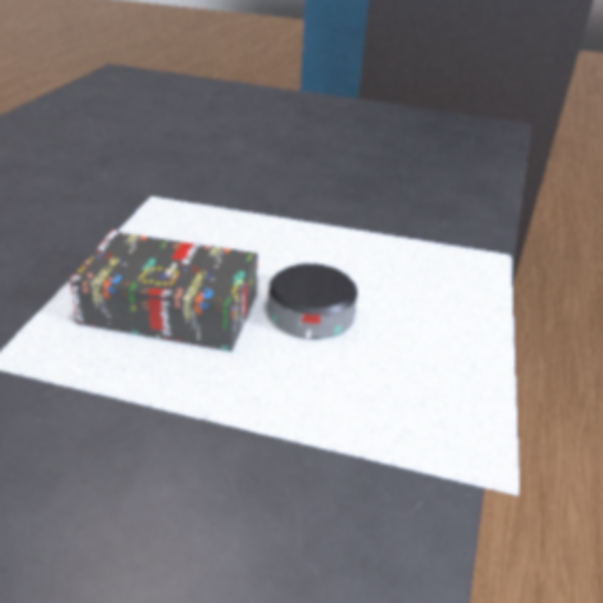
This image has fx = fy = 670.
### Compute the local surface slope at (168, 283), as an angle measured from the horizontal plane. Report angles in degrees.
1

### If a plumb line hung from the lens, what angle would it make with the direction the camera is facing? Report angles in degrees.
55

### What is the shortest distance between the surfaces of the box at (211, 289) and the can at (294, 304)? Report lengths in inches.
0.6

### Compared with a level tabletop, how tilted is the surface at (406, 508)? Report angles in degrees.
0

